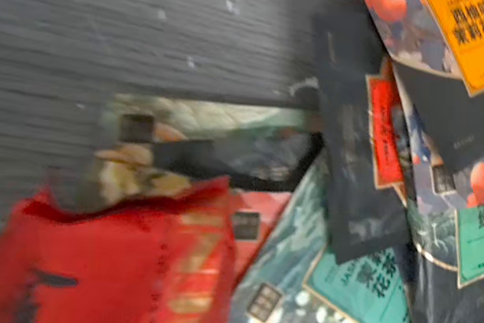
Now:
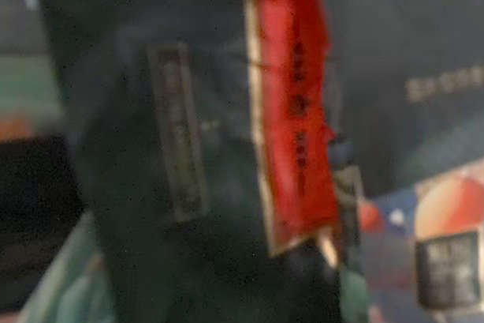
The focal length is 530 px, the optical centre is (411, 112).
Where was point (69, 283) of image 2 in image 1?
[309, 184]
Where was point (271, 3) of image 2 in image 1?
[375, 91]
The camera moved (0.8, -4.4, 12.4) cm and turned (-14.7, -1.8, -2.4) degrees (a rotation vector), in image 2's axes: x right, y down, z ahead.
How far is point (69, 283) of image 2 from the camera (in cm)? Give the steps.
Same point in image 1: (309, 184)
Lens distortion: small, but non-square pixels can throw off triangulation
Depth: about 6.2 cm
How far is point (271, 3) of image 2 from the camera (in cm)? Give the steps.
Same point in image 1: (375, 91)
Lens distortion: small, but non-square pixels can throw off triangulation
Depth: about 6.3 cm
